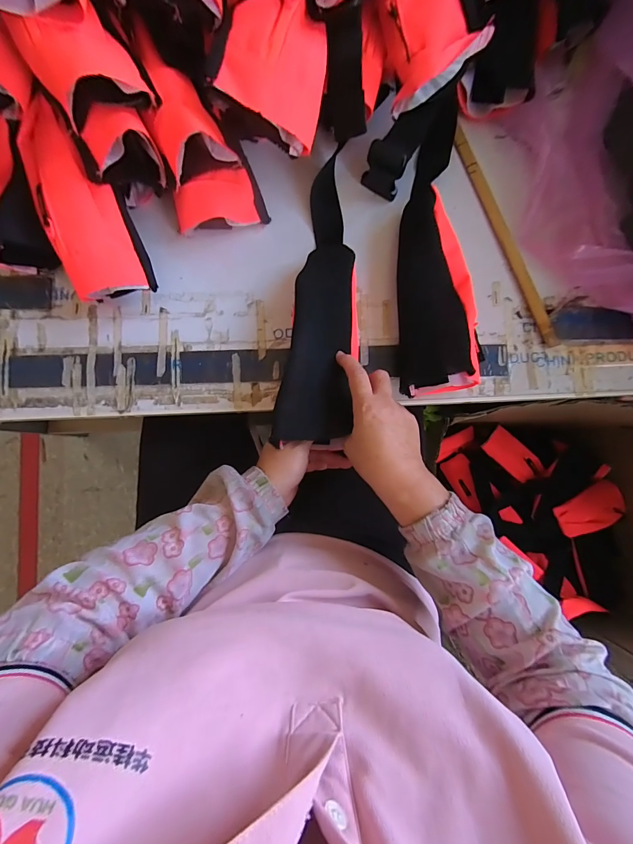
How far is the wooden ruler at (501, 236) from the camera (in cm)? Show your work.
Edge pixels: (457, 132), (553, 347)
True size ≈ 29.0 cm
Apparent size = √((553 - 457)² + (347 - 132)²) = 235 px
Focal length ≈ 360 px
Depth = focal length · true size / apparent size = 360 · 29.0 / 235 = 44.4 cm
